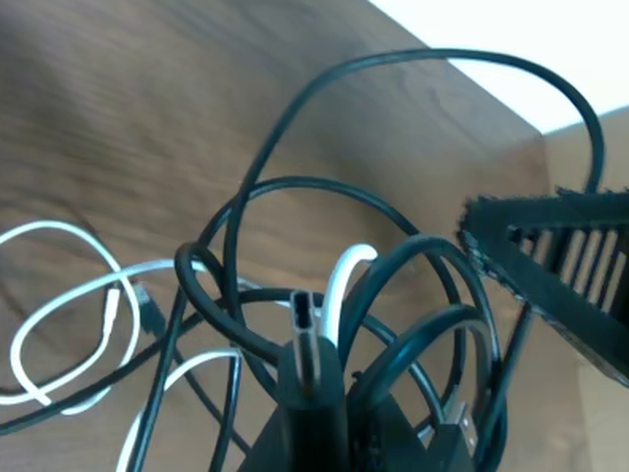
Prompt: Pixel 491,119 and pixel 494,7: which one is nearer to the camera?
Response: pixel 494,7

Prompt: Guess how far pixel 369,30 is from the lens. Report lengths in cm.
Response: 57.2 centimeters

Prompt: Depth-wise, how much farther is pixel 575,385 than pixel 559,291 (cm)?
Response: 64.9 centimeters

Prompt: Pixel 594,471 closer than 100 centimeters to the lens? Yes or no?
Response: yes

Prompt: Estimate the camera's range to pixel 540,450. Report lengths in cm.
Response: 66.7 centimeters

